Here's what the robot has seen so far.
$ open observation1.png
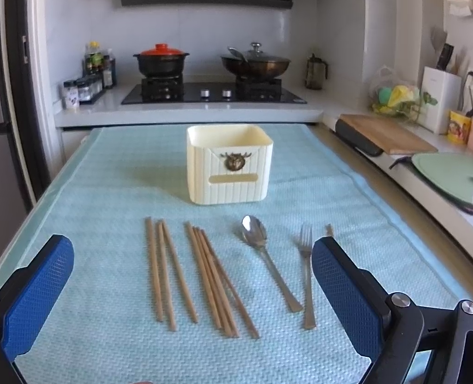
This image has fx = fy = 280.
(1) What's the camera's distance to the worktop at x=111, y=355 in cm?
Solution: The worktop at x=111, y=355 is at a depth of 27.1 cm.
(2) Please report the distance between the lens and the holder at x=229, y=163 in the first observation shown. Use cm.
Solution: The range from the camera to the holder at x=229, y=163 in the first observation shown is 52.6 cm.
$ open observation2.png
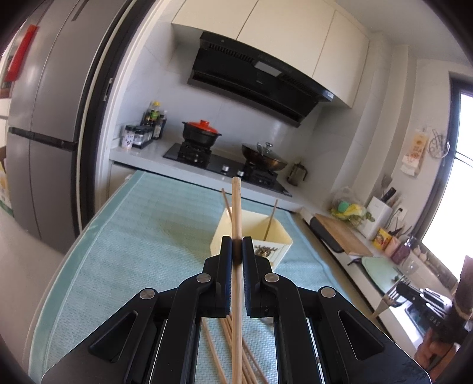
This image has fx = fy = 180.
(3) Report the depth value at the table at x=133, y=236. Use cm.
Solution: The table at x=133, y=236 appears at a camera distance of 39.1 cm.
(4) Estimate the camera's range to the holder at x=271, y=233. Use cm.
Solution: In camera coordinates, the holder at x=271, y=233 has a depth of 48.4 cm.
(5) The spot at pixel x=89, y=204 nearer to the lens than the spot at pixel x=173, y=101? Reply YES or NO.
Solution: YES
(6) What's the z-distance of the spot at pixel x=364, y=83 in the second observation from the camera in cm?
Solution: The distance from the camera to the spot at pixel x=364, y=83 in the second observation is 84.6 cm.
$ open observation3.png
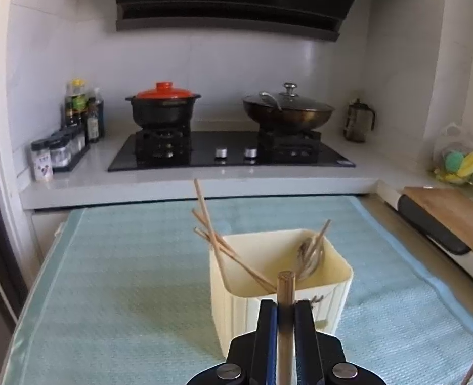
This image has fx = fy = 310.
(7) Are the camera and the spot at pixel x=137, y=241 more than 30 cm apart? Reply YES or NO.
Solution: YES
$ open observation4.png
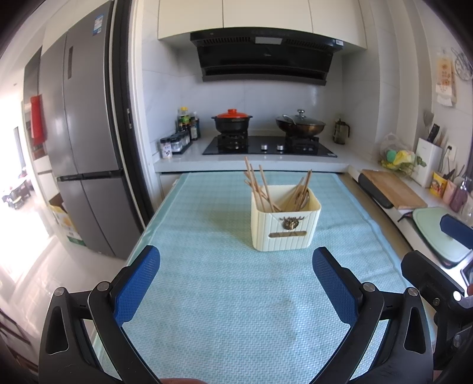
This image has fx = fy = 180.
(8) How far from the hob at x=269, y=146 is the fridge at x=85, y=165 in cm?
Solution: The straight-line distance between the fridge at x=85, y=165 and the hob at x=269, y=146 is 114.0 cm.
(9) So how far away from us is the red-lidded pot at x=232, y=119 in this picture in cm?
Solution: From where the picture was taken, the red-lidded pot at x=232, y=119 is about 97.2 cm away.
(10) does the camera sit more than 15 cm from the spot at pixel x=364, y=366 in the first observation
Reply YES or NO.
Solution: YES
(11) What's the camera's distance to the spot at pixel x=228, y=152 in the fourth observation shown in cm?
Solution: From the look of it, the spot at pixel x=228, y=152 in the fourth observation shown is 95.8 cm from the camera.
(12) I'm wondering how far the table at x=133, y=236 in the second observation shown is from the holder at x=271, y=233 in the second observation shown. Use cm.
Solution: A straight line from the holder at x=271, y=233 in the second observation shown to the table at x=133, y=236 in the second observation shown would be 35.9 cm long.
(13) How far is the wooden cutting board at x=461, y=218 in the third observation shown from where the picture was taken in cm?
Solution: The wooden cutting board at x=461, y=218 in the third observation shown lies at roughly 59.5 cm from the camera.
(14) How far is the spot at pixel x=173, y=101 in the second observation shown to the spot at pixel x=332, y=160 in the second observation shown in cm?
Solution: Between the spot at pixel x=173, y=101 in the second observation shown and the spot at pixel x=332, y=160 in the second observation shown, the distance is 117.7 cm.
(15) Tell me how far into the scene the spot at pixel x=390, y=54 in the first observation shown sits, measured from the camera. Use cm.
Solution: The picture puts the spot at pixel x=390, y=54 in the first observation shown at a depth of 104.4 cm.
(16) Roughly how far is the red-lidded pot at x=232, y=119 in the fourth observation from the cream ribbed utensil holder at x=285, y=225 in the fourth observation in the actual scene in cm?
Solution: The red-lidded pot at x=232, y=119 in the fourth observation and the cream ribbed utensil holder at x=285, y=225 in the fourth observation sit about 76.8 cm from each other.
